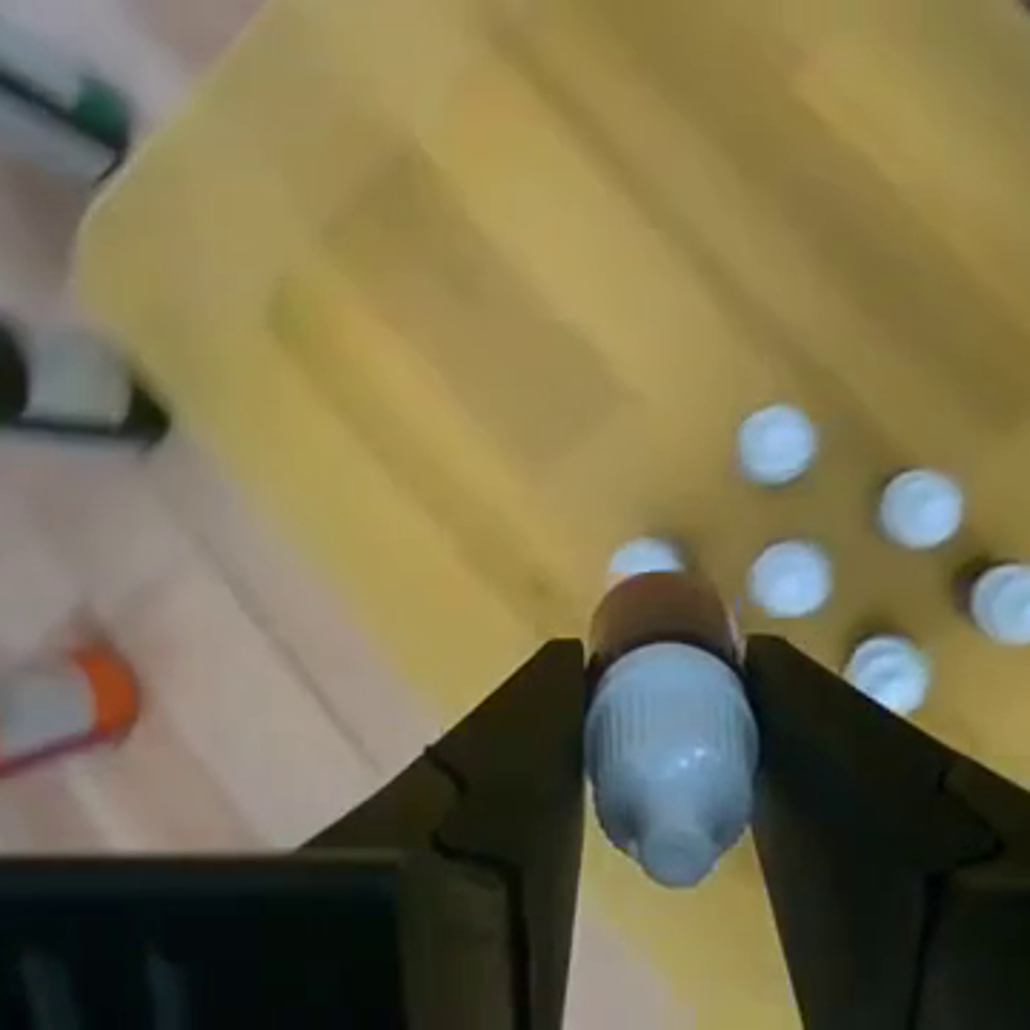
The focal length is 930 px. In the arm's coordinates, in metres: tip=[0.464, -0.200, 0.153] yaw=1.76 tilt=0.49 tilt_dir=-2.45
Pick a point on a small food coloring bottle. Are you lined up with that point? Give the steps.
Small food coloring bottle: pixel (662, 636)
Going straight down, the gripper lands at: (674, 685)
Gap right in the image ≈ 0.002 m
Gap up in the image ≈ 0.006 m
Image right, in the arm's axes = (cos(yaw), sin(yaw)) = (cos(1.76), sin(1.76)) = (-0.188, 0.982)
Image up, in the arm's axes = (-sin(yaw), cos(yaw)) = (-0.982, -0.188)
Move = gap right * image right + gap up * image up = 0.002 * (-0.188, 0.982) + 0.006 * (-0.982, -0.188) = (-0.006, 0.001) m
Target = tip + move = (0.464, -0.200) + (-0.006, 0.001) = (0.458, -0.199) m
Length of the move = sqrt((-0.006)^2 + 0.001^2) = 0.006 m
Lined up (within 0.02 m)? 0.006 < 0.02, so yes
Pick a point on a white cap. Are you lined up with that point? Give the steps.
White cap: pixel (665, 751)
Going straight down, the gripper lands at: (674, 685)
Gap right in the image ≈ 0.005 m
Gap up in the image ≈ -0.003 m
Image right, in the arm's axes = (cos(yaw), sin(yaw)) = (cos(1.76), sin(1.76)) = (-0.188, 0.982)
Image up, in the arm's axes = (-sin(yaw), cos(yaw)) = (-0.982, -0.188)
Move = gap right * image right + gap up * image up = 0.005 * (-0.188, 0.982) + (-0.003) * (-0.982, -0.188) = (0.002, 0.005) m
Target = tip + move = (0.464, -0.200) + (0.002, 0.005) = (0.466, -0.195) m
Length of the move = sqrt(0.002^2 + 0.005^2) = 0.005 m
Lined up (within 0.02 m)? 0.005 < 0.02, so yes
